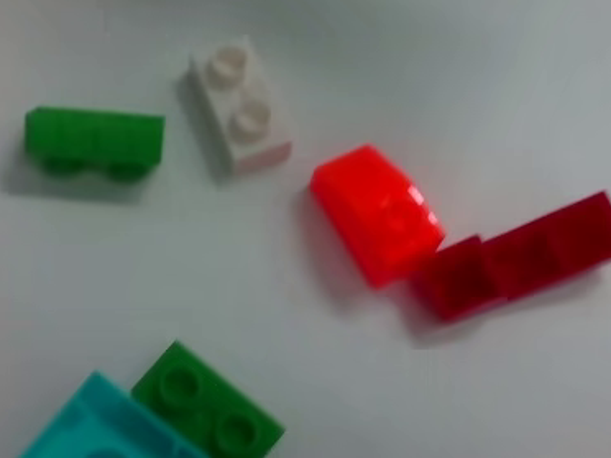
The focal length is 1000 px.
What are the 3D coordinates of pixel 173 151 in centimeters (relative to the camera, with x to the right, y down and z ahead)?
(-3.3, -1.9, 24.6)

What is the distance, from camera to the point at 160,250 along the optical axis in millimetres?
236

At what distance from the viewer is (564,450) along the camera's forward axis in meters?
0.231

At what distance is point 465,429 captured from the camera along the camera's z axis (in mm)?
230

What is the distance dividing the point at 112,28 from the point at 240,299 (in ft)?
0.263

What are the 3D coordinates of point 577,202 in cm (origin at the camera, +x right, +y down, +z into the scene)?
(6.4, -0.6, 23.9)

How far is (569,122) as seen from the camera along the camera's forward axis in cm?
26.3

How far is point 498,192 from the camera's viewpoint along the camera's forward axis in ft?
0.830

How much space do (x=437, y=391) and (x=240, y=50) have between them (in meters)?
0.095

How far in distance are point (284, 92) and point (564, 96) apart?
73 mm

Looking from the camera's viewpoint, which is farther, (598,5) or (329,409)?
(598,5)

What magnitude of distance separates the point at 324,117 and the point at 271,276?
0.045m

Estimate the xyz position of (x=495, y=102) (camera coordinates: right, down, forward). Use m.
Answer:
(0.049, -0.033, 0.262)

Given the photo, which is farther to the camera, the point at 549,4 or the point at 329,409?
the point at 549,4

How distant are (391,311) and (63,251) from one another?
0.258 feet

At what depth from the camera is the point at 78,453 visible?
206 mm

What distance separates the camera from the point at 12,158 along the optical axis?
9.47 inches

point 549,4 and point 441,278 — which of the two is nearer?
point 441,278

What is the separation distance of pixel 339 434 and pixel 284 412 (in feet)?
0.043

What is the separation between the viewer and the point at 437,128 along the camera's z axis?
0.258 metres

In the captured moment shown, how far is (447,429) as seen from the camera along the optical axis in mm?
229
